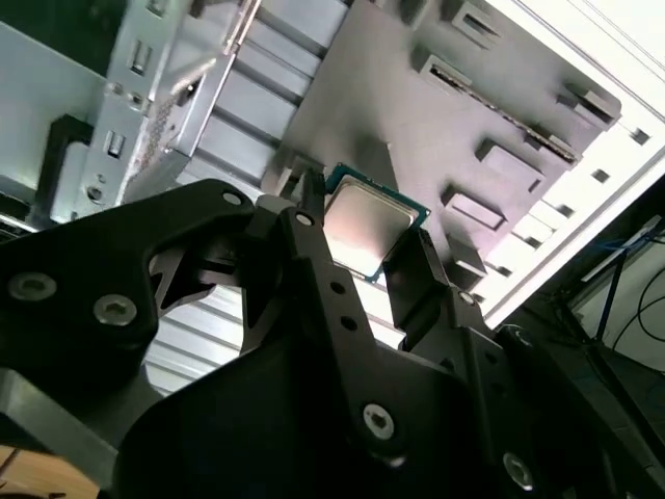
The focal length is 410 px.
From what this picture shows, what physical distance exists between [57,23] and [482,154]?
1.026ft

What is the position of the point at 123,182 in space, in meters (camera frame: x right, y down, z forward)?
(-0.088, -0.027, 0.173)

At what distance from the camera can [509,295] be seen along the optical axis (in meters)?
0.425

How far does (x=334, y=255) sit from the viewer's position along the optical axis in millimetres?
151

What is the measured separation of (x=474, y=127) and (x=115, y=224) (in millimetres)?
299

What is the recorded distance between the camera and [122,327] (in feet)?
0.207

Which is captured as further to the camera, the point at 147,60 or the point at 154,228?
the point at 147,60

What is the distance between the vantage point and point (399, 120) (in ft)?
1.049

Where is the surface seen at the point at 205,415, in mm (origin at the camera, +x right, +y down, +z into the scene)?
(-18, 24, 59)

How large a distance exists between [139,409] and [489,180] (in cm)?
33.6

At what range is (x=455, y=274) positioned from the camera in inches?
15.09

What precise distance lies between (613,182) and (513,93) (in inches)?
5.18

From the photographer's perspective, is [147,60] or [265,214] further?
[147,60]

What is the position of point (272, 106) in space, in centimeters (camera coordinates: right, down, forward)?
(-4.6, -11.1, 32.3)

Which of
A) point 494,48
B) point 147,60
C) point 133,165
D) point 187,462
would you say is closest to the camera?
point 187,462

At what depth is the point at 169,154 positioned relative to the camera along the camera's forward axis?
1.049ft

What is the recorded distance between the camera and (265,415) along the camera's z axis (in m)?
0.064

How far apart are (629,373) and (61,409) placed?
2100 millimetres

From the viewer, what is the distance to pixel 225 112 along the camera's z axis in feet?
1.070

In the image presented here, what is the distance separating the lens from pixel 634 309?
1367 millimetres

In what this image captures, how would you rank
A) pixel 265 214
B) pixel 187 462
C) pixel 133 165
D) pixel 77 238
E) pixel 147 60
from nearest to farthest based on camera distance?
pixel 187 462, pixel 77 238, pixel 265 214, pixel 147 60, pixel 133 165

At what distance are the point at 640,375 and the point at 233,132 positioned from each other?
2.004 metres
